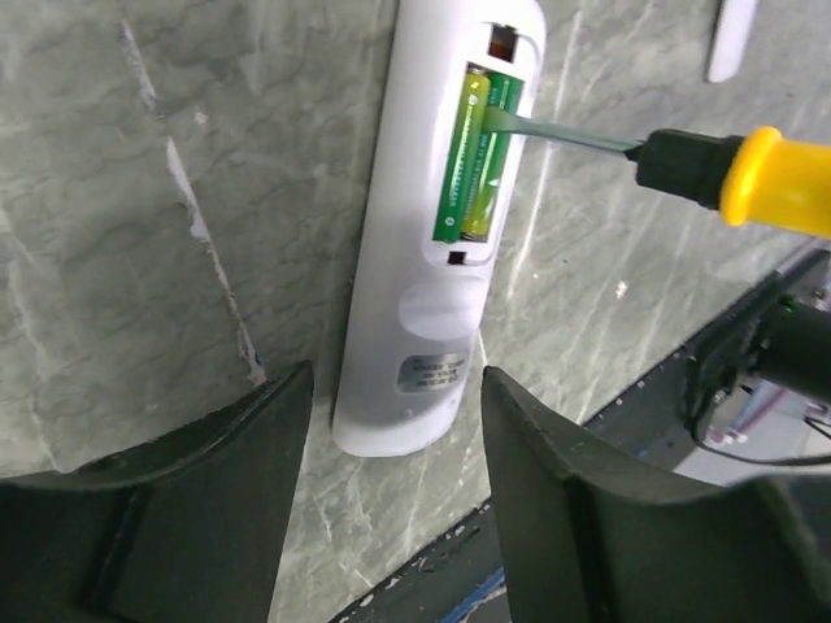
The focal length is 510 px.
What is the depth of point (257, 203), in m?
0.12
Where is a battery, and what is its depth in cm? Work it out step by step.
Pixel: (457, 187)
Edges: (446, 242), (480, 67)
Span in the image = sqrt((480 - 446)**2 + (242 - 67)**2) = 178 px
Real span ~ 4.5 cm
Distance = focal length * real span / span in the image = 510 * 4.5 / 178 = 12.9 cm
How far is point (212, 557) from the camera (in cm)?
7.8
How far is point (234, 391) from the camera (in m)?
0.14
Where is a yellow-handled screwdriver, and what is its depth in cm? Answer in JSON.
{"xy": [769, 178], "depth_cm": 9.0}
